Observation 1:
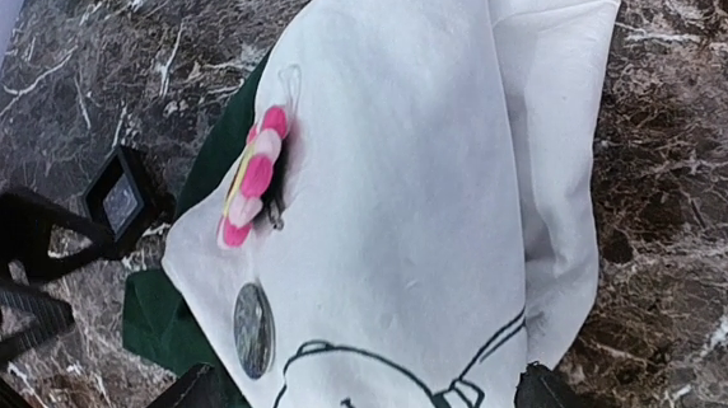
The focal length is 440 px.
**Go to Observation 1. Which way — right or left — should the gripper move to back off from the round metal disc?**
right

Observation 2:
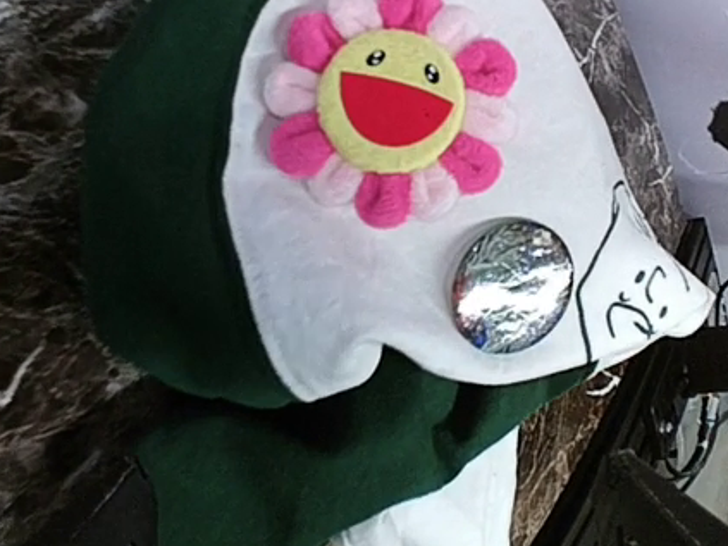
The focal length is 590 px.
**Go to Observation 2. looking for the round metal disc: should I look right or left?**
right

